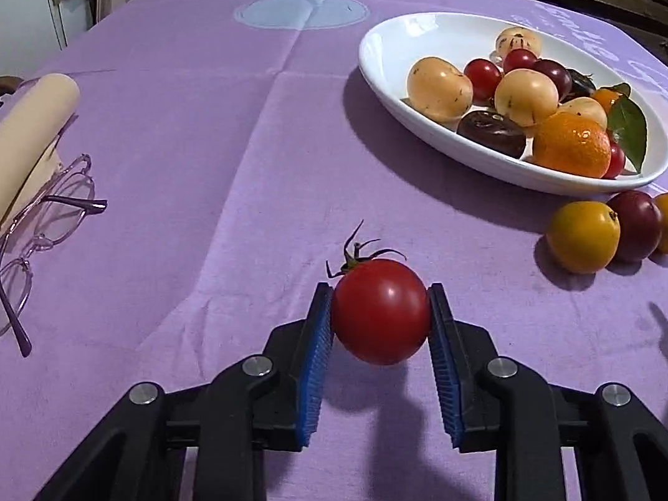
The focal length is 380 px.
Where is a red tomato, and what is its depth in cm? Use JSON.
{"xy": [381, 311], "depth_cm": 9.9}
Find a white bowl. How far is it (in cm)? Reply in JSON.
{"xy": [410, 47], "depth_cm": 31.3}
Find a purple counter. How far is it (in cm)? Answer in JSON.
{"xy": [193, 159], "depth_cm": 21.2}
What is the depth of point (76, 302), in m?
0.134
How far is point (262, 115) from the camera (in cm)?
25.1
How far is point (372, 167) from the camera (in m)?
0.224
